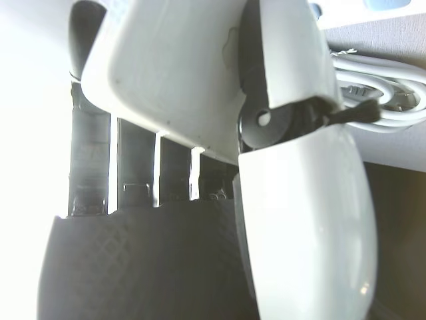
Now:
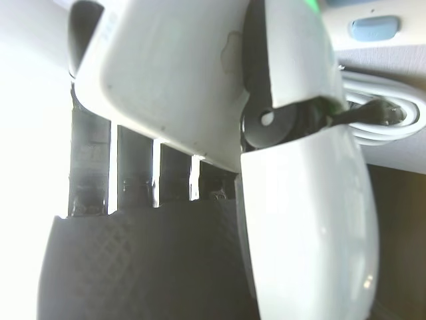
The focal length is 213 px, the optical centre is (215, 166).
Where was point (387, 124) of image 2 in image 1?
[400, 110]
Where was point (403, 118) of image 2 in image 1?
[416, 103]
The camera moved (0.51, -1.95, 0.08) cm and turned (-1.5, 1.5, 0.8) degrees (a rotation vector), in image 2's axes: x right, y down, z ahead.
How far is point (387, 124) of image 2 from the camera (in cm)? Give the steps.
Match in image 1: (400, 110)
Lens distortion: too large to triangulate
Estimated depth ≈ 17.9 cm
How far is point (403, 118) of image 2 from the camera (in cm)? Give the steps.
Match in image 1: (416, 103)
Lens distortion: too large to triangulate
Estimated depth ≈ 17.3 cm
